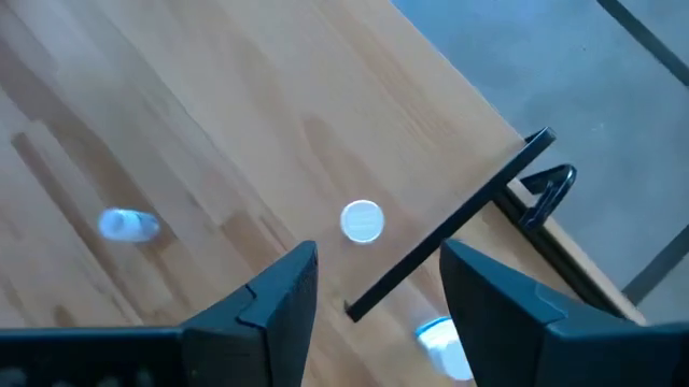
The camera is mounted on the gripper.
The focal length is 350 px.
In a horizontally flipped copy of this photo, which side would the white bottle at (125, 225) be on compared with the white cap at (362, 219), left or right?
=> right
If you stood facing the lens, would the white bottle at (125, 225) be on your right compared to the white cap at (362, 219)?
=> yes
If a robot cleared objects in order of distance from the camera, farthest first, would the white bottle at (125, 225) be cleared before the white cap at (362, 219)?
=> yes
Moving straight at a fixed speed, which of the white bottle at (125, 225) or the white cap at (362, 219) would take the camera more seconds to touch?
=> the white bottle
